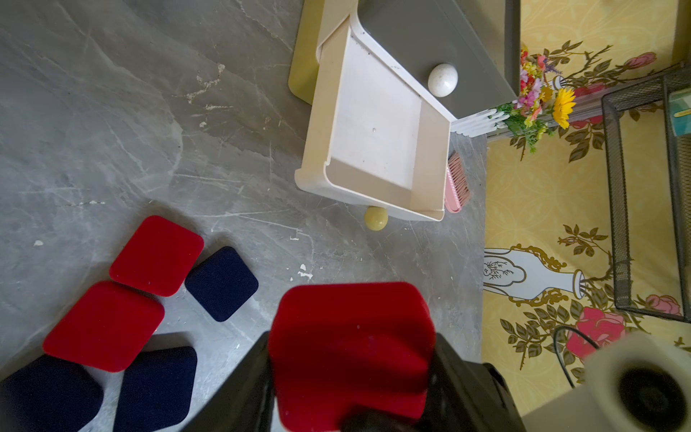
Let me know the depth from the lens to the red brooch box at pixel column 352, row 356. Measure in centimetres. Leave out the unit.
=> 8
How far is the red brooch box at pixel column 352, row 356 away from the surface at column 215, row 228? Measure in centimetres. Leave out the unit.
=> 24
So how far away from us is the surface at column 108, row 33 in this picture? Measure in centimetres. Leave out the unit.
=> 22
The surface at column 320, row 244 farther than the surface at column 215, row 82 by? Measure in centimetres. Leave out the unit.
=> 8
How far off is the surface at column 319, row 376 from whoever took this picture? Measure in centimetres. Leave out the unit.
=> 8
